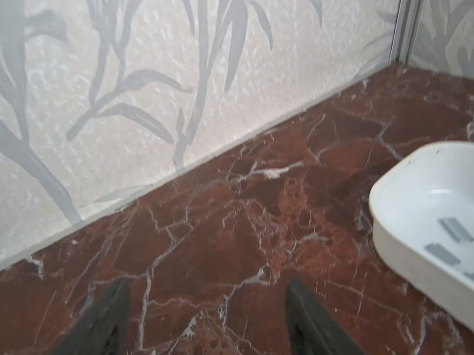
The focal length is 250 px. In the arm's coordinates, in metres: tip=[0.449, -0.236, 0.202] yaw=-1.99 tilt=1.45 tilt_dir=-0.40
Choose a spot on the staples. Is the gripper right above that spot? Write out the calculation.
Staples: pixel (456, 231)
Where the gripper would land: below the picture
Offset right in the picture ≈ 0.239 m
Offset up in the picture ≈ 0.122 m
Picture right, in the arm's axes = (cos(yaw), sin(yaw)) = (cos(-1.99), sin(-1.99)) = (-0.407, -0.913)
Picture up, in the arm's axes = (-sin(yaw), cos(yaw)) = (0.913, -0.407)
Move = offset right × picture right + offset up × picture up = 0.239 × (-0.407, -0.913) + 0.122 × (0.913, -0.407) = (0.014, -0.268) m
Target = tip + move = (0.449, -0.236) + (0.014, -0.268) = (0.463, -0.504) m
Length of the move = √(0.014² + (-0.268)²) = 0.268 m
Lined up (within 0.02 m)? 0.268 ≥ 0.02, so no
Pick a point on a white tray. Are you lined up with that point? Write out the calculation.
White tray: pixel (391, 236)
Where the gripper would land: below the picture
Offset right in the picture ≈ 0.145 m
Offset up in the picture ≈ 0.092 m
Picture right, in the arm's axes = (cos(yaw), sin(yaw)) = (cos(-1.99), sin(-1.99)) = (-0.407, -0.913)
Picture up, in the arm's axes = (-sin(yaw), cos(yaw)) = (0.913, -0.407)
Move = offset right × picture right + offset up × picture up = 0.145 × (-0.407, -0.913) + 0.092 × (0.913, -0.407) = (0.025, -0.170) m
Target = tip + move = (0.449, -0.236) + (0.025, -0.170) = (0.474, -0.406) m
Length of the move = √(0.025² + (-0.170)²) = 0.172 m
Lined up (within 0.02 m)? 0.172 ≥ 0.02, so no
